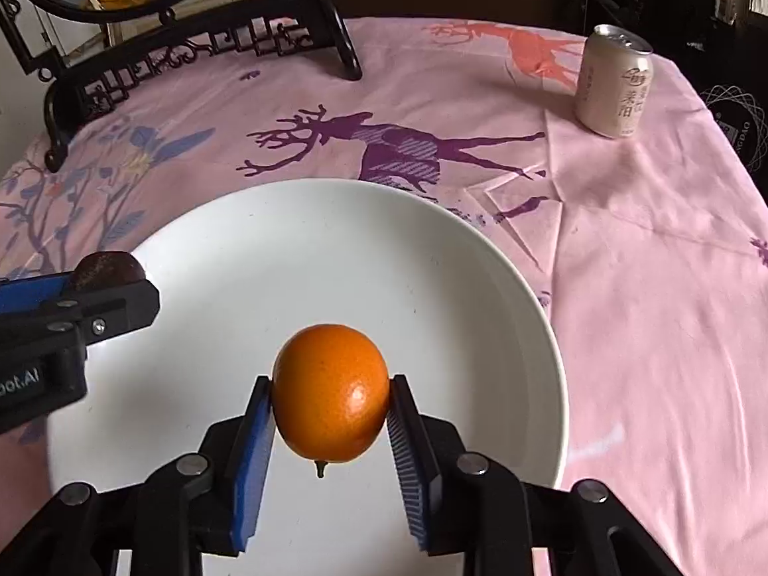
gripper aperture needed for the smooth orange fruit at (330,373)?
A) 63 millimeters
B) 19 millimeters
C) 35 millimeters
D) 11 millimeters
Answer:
C
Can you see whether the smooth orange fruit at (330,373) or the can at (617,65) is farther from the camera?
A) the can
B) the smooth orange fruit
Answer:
A
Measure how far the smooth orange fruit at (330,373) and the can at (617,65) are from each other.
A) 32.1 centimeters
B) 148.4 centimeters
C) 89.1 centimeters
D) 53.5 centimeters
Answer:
A
